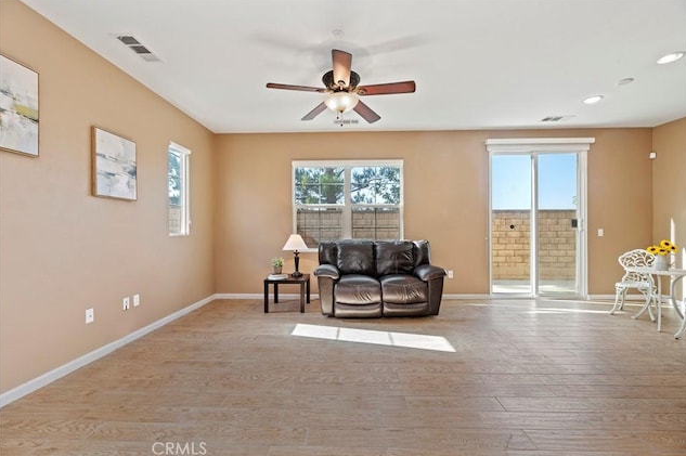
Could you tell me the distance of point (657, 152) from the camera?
17.2ft

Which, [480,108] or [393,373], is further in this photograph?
[480,108]

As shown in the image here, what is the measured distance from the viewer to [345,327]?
156 inches

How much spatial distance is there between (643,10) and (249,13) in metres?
2.84

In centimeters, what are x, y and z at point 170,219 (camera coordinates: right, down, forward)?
(-226, -11, 443)

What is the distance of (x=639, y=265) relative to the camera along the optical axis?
16.6 ft

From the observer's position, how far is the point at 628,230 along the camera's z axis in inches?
210

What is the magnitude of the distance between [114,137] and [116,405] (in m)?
2.37

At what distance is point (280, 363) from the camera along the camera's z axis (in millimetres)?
2911

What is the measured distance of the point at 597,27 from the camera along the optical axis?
8.64ft

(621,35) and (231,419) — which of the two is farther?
(621,35)

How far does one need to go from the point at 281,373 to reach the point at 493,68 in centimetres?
344

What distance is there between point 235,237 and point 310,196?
1428mm

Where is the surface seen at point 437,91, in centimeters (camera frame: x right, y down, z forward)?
(109, -157, 387)

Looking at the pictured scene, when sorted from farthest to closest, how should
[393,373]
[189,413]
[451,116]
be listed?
[451,116] → [393,373] → [189,413]

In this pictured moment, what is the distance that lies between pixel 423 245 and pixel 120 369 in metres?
3.87

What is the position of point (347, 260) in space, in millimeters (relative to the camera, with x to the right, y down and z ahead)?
(64, 474, 4907)

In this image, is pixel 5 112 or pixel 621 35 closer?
pixel 5 112

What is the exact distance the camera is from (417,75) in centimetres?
344

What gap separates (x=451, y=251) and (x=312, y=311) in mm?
2447

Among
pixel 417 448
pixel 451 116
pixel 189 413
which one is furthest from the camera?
pixel 451 116

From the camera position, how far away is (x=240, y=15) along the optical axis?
2.48 meters

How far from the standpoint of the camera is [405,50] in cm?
295
